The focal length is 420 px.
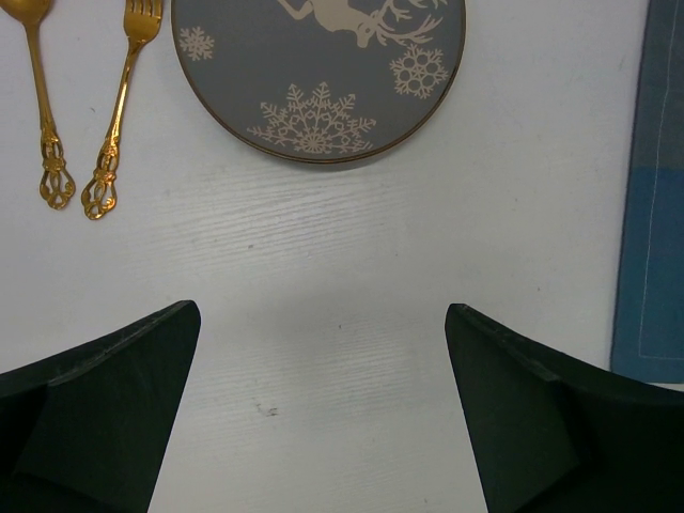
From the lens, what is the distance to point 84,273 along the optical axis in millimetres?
314

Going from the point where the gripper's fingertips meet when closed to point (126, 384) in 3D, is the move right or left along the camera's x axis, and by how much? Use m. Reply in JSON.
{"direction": "left", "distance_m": 0.045}

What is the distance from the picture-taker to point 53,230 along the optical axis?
1.024 ft

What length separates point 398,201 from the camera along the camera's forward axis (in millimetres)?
324

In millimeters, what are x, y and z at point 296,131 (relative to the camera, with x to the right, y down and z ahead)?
(-30, -96, 306)

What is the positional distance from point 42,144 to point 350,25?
248 mm

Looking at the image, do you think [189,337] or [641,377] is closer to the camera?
[189,337]

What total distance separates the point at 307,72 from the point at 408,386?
0.829ft

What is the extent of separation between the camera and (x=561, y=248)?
330 mm

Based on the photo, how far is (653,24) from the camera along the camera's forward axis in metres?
0.328

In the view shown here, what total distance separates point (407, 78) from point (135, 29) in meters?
0.207

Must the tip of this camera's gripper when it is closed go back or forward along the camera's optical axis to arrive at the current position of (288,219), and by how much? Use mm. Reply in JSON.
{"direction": "forward", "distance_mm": 171}

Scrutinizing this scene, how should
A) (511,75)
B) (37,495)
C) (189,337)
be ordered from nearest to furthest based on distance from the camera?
(37,495) < (189,337) < (511,75)

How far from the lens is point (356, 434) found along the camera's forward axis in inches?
12.83

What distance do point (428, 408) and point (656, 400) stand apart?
0.930 feet

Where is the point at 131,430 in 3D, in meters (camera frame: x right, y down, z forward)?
(-0.051, 0.041, 0.102)

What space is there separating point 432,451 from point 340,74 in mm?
301

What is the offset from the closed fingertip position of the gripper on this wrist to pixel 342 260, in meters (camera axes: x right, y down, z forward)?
(0.009, -0.019, 0.173)

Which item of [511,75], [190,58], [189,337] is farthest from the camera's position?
[511,75]

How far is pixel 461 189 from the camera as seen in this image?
0.326m

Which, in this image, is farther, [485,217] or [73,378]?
[485,217]

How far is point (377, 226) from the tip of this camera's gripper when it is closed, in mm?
183

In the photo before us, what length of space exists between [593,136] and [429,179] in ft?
0.452

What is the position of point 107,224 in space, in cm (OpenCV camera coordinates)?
(-17.4, -2.9, 31.4)

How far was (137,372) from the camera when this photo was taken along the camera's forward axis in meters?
0.105

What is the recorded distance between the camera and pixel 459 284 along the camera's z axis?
0.327 m

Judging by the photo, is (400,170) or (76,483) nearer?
(76,483)
